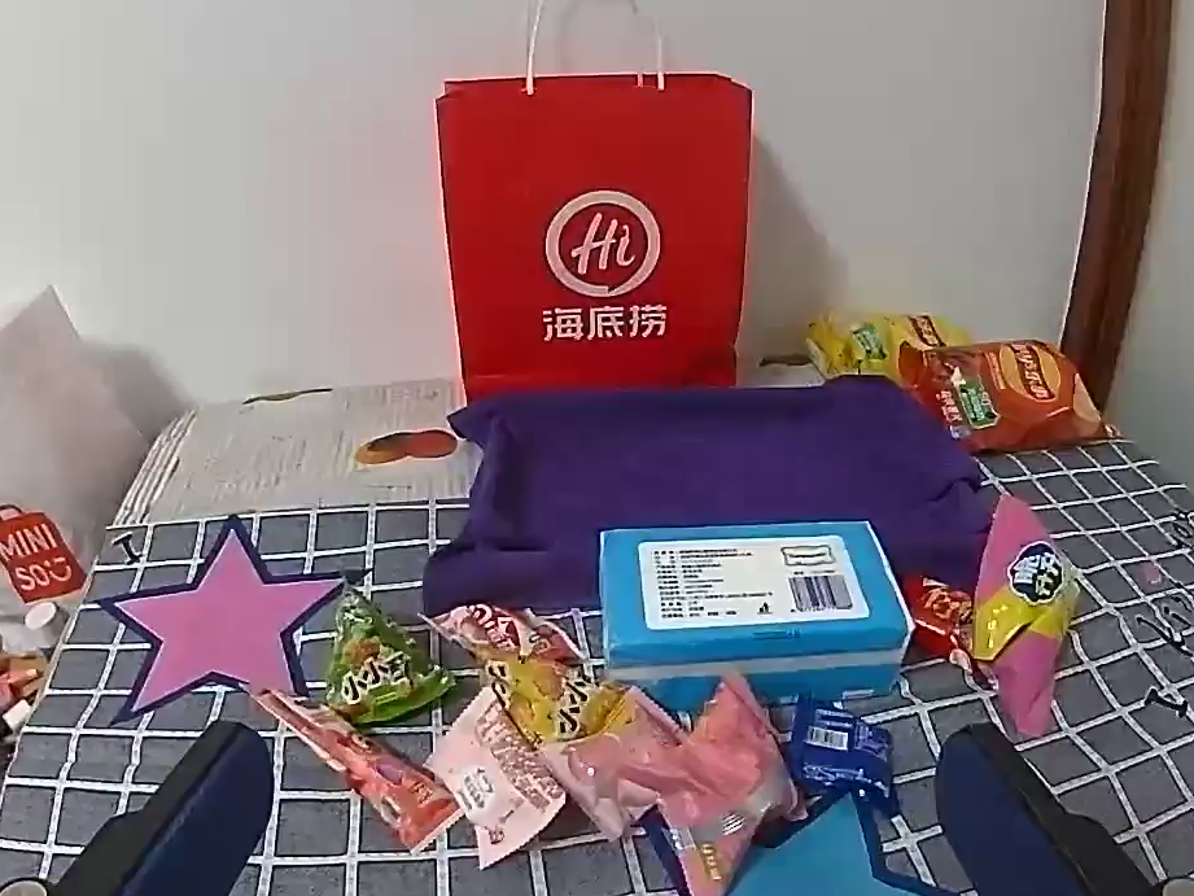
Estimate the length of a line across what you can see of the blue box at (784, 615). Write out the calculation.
True size ≈ 15.5 cm
Endpoints: (605, 621), (907, 611)
Size in the image = √((907 - 605)² + (621 - 611)²) = 302 px
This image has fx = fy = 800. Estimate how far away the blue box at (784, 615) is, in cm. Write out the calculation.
Distance from the camera = focal length × true size / size in the image = 800 × 15.5 / 302 = 41.1 cm
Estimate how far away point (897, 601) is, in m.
0.395
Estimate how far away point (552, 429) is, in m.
0.620
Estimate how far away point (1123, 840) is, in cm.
31.7
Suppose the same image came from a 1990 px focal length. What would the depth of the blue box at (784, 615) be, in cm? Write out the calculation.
Distance from the camera = focal length × true size / size in the image = 1990 × 15.5 / 302 = 102.1 cm
